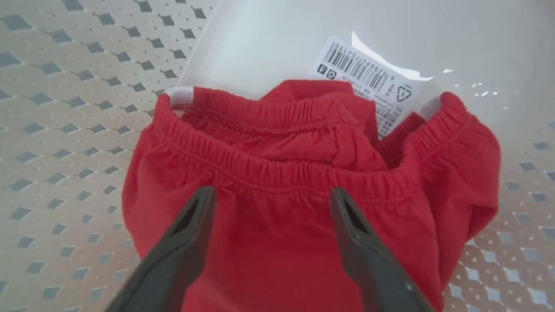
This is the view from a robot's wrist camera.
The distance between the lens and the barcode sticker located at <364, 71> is 19 centimeters.
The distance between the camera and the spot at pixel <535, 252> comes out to 11 centimeters.
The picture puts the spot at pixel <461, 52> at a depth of 18 centimeters.
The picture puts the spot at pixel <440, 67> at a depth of 18 centimeters.
